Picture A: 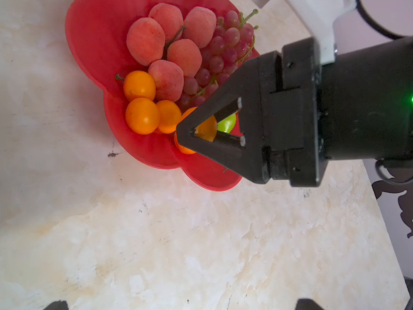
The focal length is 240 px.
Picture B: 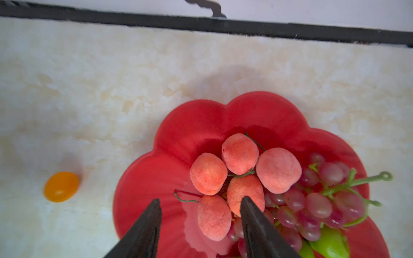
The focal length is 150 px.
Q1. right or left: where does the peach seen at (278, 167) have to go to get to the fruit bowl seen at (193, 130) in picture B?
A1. left

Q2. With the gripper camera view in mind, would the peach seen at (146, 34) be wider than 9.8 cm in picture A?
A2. No.

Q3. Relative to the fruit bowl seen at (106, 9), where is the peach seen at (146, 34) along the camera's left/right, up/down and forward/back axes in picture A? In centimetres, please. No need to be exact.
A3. 4 right; 2 down; 1 forward

